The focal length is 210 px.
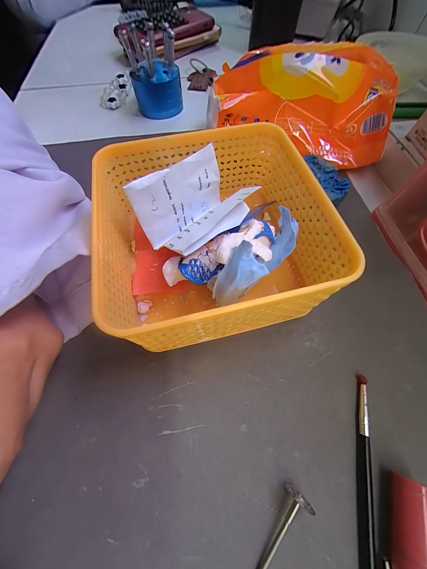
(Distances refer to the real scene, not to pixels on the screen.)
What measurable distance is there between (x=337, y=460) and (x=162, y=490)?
9.9 centimetres

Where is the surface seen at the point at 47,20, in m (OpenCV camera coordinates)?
(-0.348, -0.555, 0.432)

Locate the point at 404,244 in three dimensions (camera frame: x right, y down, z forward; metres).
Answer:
(0.158, -0.033, 0.170)

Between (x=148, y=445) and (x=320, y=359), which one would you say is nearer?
(x=148, y=445)

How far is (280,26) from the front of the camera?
34.3cm

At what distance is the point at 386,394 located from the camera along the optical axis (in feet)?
0.432

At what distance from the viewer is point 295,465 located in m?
0.117

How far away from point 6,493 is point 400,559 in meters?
0.198

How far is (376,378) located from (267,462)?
0.290 ft

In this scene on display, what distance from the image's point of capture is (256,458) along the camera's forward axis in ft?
0.388

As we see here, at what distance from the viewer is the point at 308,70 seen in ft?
0.557

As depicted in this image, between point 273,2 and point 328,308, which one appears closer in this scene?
point 328,308

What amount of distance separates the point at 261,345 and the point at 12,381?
134 mm

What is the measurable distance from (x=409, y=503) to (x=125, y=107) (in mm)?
443

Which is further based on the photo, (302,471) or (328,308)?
(328,308)

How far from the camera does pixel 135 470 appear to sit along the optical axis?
0.380ft

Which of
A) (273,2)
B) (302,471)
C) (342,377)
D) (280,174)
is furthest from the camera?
(273,2)

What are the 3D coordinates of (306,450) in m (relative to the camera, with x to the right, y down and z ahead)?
(0.054, 0.096, 0.119)

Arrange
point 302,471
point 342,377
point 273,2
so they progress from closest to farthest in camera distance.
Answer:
point 302,471
point 342,377
point 273,2

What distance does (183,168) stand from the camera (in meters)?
0.135

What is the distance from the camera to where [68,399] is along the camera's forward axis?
0.131 meters

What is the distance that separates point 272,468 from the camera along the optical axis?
4.57 inches

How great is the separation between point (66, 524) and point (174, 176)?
203 mm
